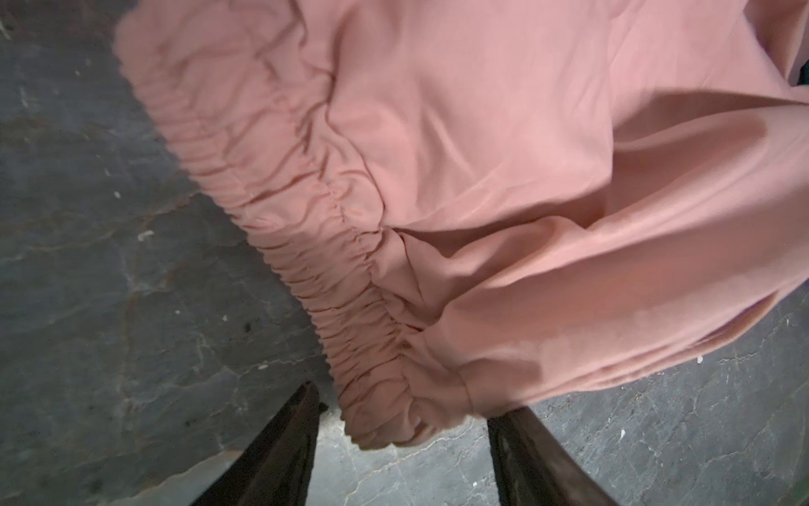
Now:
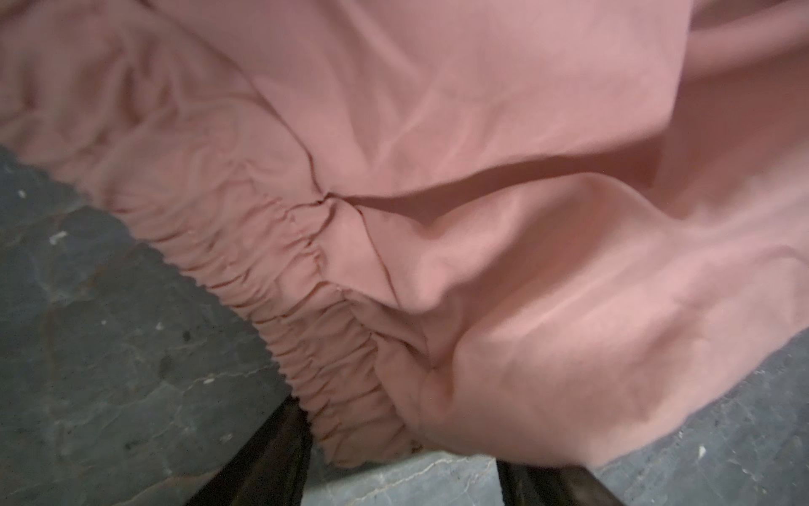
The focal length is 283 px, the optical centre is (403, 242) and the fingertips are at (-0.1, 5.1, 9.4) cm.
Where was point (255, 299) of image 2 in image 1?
[319, 293]
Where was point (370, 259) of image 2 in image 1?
[405, 270]
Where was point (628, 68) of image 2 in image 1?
[585, 169]
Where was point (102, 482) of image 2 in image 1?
[162, 455]
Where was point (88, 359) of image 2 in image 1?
[161, 344]
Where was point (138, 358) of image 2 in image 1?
[204, 345]
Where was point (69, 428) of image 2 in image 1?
[137, 405]
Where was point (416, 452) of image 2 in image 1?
[421, 429]
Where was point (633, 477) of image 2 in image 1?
[576, 453]
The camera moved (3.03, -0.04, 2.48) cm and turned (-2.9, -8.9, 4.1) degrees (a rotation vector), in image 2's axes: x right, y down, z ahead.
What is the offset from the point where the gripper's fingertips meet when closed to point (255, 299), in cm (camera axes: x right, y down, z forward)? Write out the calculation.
In image 1: (319, 293)
Lens distortion: small
With the camera's turn undone = (319, 293) rotated by (2.9, 8.9, -4.1) degrees = (369, 281)
Parallax in x = 369 - 255 = 114 px
Pixels from centre = 369 - 403 = -34 px
Depth = (focal length * move right - pixels from centre * move ahead) / parallax = (283 * 3.03 - (-34) * 2.48) / 114 = (857.49 - (-84.32)) / 114 = 941.81 / 114 = 8.3 cm
Right of the camera = (x - centre x) * depth / focal length = (255 - 403) * 8.3 / 283 = -4.3 cm
Down from the camera = (y - centre y) * depth / focal length = (299 - 242) * 8.3 / 283 = 1.7 cm
From the fingertips = (right, down, depth) - fingertips = (-4.3, 1.7, 8.3) - (-0.1, 5.1, 9.4) = (-4.2, -3.4, -1.1) cm
Is that point where the fingertips would close? no
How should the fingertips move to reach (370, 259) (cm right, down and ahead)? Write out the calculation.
In image 1: (405, 270)
Lens distortion: small
With the camera's turn undone = (405, 270) rotated by (2.9, 8.9, -4.1) degrees = (451, 254)
Parallax in x = 451 - 370 = 81 px
Pixels from centre = 451 - 403 = 48 px
Depth = (focal length * move right - pixels from centre * move ahead) / parallax = (283 * 3.03 - 48 * 2.48) / 81 = (857.49 - 119.04) / 81 = 738.45 / 81 = 9.1 cm
Right of the camera = (x - centre x) * depth / focal length = (370 - 403) * 9.1 / 283 = -1.1 cm
Down from the camera = (y - centre y) * depth / focal length = (259 - 242) * 9.1 / 283 = 0.5 cm
From the fingertips = (right, down, depth) - fingertips = (-1.1, 0.5, 9.1) - (-0.1, 5.1, 9.4) = (-1.0, -4.6, -0.3) cm
Is that point where the fingertips would close? no
